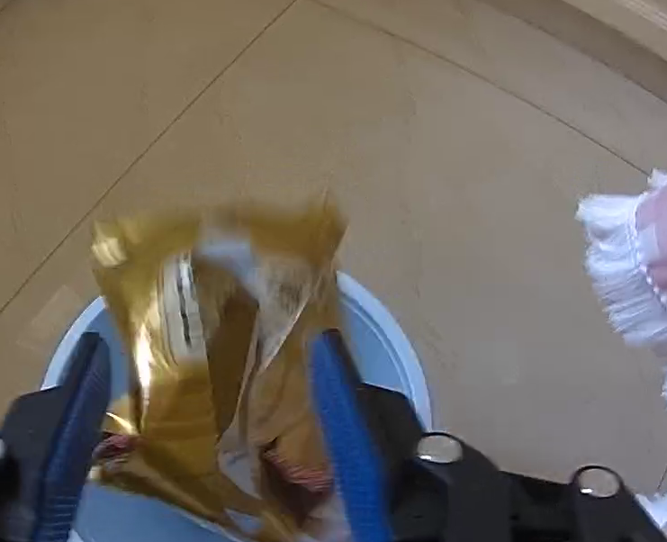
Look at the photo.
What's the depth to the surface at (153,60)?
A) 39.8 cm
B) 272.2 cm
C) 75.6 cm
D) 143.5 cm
C) 75.6 cm
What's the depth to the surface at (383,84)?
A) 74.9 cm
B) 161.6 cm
A) 74.9 cm
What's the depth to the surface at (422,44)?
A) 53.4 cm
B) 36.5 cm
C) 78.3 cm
C) 78.3 cm
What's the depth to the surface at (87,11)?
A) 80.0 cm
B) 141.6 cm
A) 80.0 cm
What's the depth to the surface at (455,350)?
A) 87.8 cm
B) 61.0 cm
B) 61.0 cm
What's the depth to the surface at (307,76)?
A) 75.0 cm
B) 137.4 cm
A) 75.0 cm
